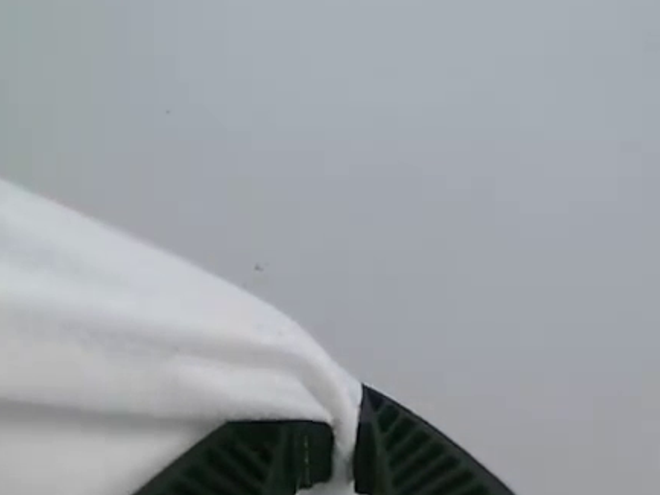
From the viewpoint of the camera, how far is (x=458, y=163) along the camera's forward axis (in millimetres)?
272

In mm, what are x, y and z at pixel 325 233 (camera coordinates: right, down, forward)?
(-2, -6, 280)

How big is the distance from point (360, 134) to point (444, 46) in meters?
0.048

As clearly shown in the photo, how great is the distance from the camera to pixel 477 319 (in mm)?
274

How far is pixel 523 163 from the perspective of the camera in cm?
26.8

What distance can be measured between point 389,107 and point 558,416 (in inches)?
5.61

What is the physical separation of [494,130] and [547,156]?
0.023m

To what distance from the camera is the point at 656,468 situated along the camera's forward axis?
0.268m

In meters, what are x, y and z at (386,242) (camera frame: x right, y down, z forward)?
(0.023, -0.002, 0.278)

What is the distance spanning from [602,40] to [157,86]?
0.178m

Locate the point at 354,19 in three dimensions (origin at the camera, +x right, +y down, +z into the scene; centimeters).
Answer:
(1.0, -8.9, 27.4)

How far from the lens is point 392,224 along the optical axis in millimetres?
277

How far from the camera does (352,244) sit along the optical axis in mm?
279

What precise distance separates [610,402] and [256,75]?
195 mm

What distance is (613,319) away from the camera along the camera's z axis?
26.8cm

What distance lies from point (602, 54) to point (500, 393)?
142 millimetres

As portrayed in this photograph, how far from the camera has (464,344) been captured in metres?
0.274

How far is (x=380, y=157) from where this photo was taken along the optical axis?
276 millimetres
